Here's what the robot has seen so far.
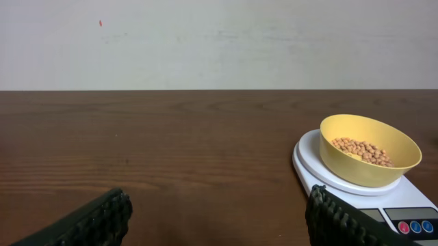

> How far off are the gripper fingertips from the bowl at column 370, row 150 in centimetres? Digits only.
31.7
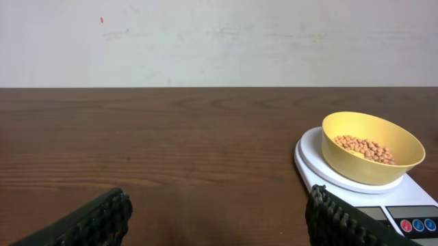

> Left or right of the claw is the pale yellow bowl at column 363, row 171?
right
